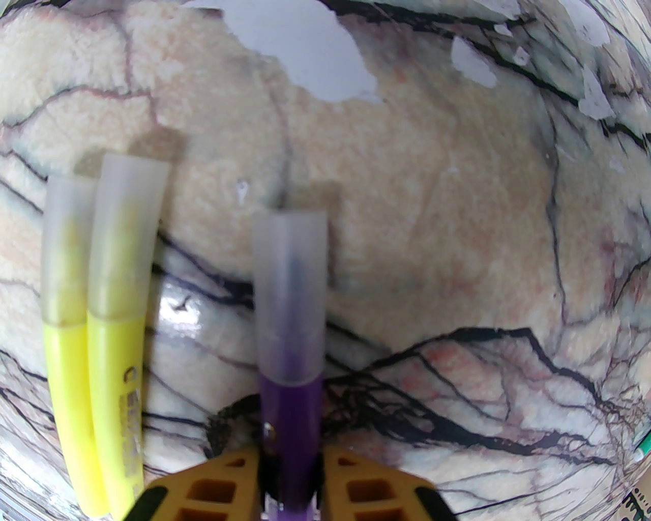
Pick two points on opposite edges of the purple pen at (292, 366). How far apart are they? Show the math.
Real size ≈ 1.4 cm
Opposite edges: (258, 366), (323, 366)
Apparent size = 323 − 258 = 65 px
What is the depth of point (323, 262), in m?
0.070
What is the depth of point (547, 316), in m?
0.082
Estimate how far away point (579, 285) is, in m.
0.080
